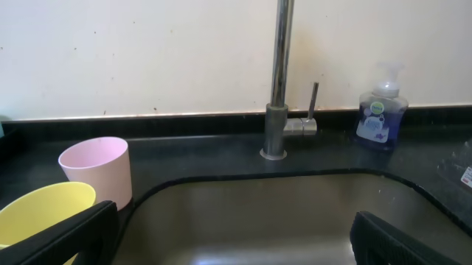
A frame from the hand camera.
Please estimate how far the faucet lies ahead of the gripper tips along its pointing axis.

29.4 centimetres

need to line the fingers up with the faucet, which way, left or right?

right

sideways offset the pink cup @ column 91, row 158 vs gripper

left by 19.3 centimetres

Give the distance from the end effector fingertips to the soap bottle @ column 384, row 106.

45.0 centimetres

What's the approach-axis offset to the yellow cup @ column 57, row 201 from the fingertips?

10.5 centimetres

How far should you strafe to line up with the yellow cup @ column 57, row 201?

left by 17.8 centimetres

